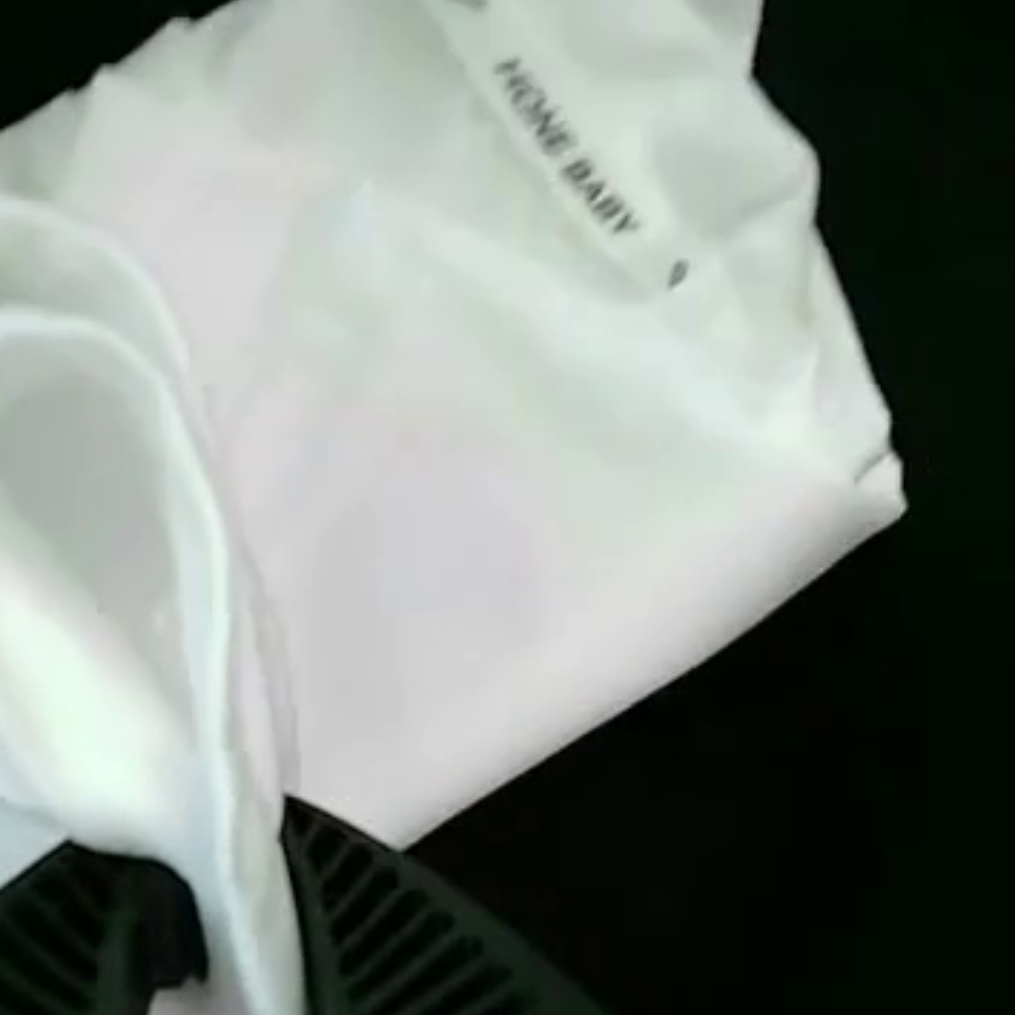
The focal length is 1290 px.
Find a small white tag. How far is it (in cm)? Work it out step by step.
Pixel: (540, 98)
Opposite edges: (521, 148), (595, 93)
Apparent size = √((595 - 521)² + (148 - 93)²) = 92 px
Actual size ≈ 1.3 cm
Distance from the camera = focal length × actual size / apparent size = 1290 × 1.3 / 92 = 18.2 cm
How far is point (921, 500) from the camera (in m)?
0.212
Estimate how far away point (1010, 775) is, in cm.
21.3
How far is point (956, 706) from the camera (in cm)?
21.3
